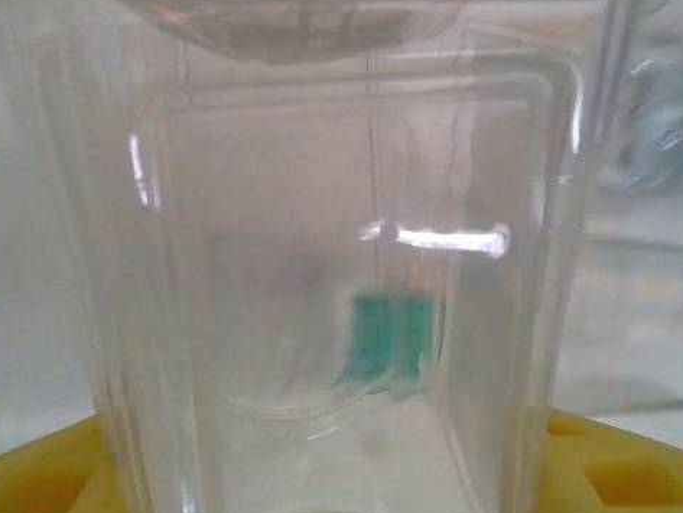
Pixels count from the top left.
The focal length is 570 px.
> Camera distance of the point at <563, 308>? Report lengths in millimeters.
~241 mm
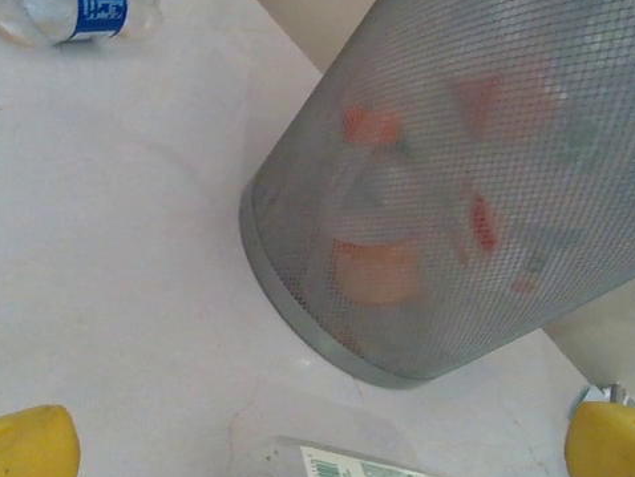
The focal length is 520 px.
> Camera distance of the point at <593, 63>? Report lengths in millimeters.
~211 mm
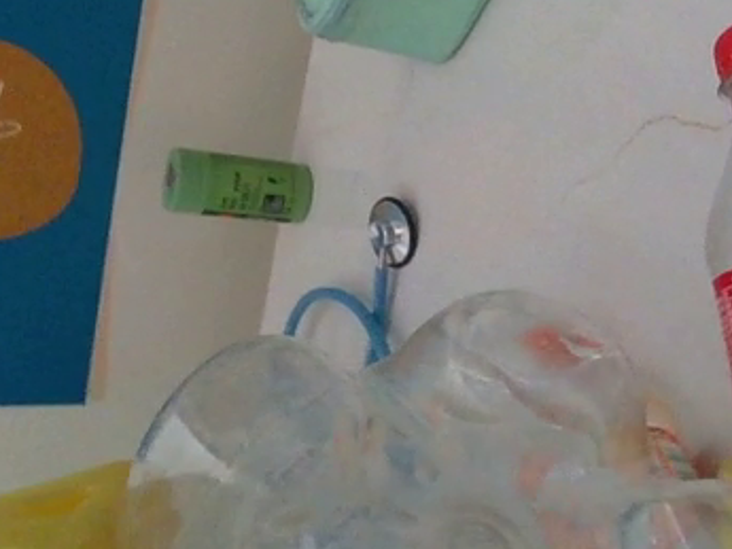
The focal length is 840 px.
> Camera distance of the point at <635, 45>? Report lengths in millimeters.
~359 mm
